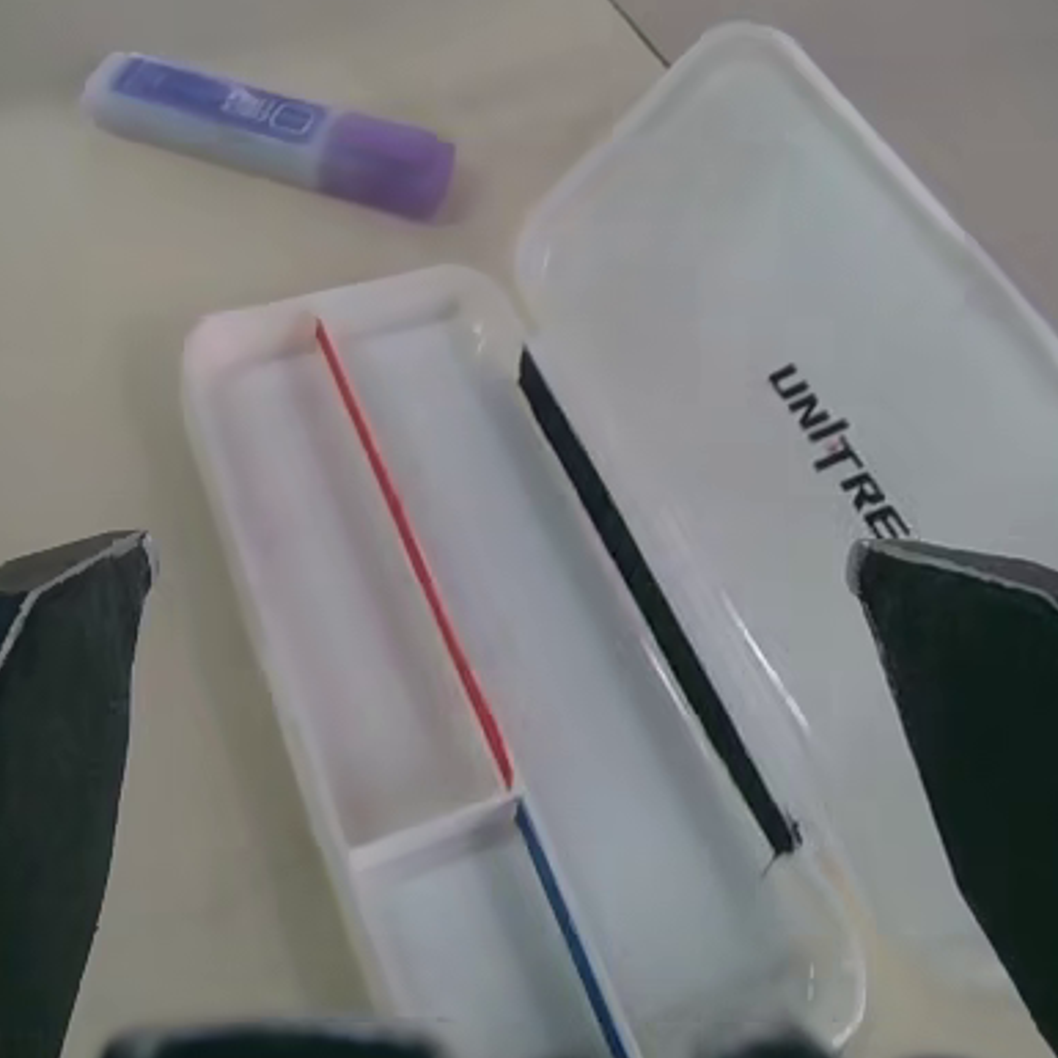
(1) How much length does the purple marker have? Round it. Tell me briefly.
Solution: The longest side of the purple marker is approximately 11 cm.
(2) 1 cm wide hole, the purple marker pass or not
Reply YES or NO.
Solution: NO
